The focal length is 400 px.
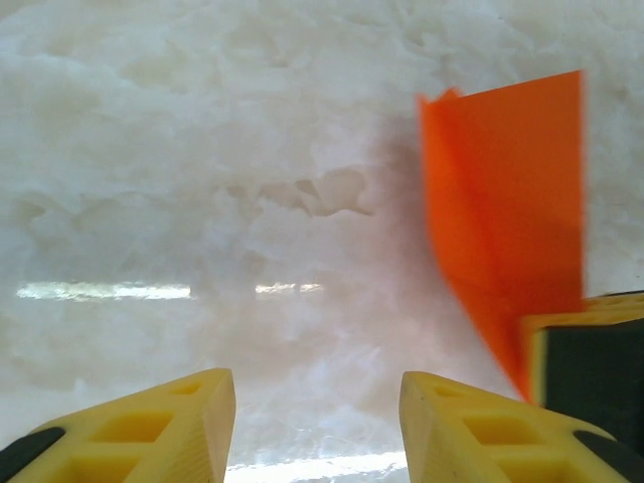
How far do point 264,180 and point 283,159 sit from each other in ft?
0.051

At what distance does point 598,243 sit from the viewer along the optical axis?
0.826ft

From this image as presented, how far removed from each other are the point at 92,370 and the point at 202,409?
0.141 metres

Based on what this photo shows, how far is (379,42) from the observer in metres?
0.229

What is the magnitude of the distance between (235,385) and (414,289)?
0.108m

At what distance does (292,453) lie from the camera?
199 mm

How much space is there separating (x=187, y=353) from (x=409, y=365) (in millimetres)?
117

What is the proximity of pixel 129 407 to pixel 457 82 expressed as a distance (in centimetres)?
24.2

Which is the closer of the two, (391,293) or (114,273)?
(114,273)

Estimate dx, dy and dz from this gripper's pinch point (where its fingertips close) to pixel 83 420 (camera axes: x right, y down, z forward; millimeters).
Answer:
(-41, -4, -27)

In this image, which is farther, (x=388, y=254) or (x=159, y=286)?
(x=388, y=254)

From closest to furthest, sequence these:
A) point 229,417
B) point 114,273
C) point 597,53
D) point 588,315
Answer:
point 229,417
point 588,315
point 114,273
point 597,53

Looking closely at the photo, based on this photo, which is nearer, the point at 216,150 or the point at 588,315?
the point at 588,315

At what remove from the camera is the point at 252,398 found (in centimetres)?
19.7

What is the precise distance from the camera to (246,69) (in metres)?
0.210

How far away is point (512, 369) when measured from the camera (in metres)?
0.159

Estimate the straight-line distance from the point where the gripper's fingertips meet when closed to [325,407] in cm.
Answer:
12.2

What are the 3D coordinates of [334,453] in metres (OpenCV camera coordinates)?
(0.010, 0.108, 0.204)

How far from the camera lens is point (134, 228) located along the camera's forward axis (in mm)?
191

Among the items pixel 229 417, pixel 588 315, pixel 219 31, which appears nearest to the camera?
pixel 229 417

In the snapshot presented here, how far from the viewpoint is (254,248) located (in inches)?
7.97

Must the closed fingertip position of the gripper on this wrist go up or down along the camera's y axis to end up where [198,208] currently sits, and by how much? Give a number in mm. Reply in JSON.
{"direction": "up", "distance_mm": 52}

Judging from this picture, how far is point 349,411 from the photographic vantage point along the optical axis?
0.207m

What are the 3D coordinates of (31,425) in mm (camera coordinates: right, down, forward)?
(-127, 80, 175)

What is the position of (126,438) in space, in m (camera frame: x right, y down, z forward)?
(-0.035, 0.035, 0.072)

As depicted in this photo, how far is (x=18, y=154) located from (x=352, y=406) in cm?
20.4

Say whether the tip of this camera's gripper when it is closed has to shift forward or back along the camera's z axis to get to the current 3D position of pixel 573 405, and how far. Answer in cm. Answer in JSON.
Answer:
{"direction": "forward", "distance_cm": 4.1}
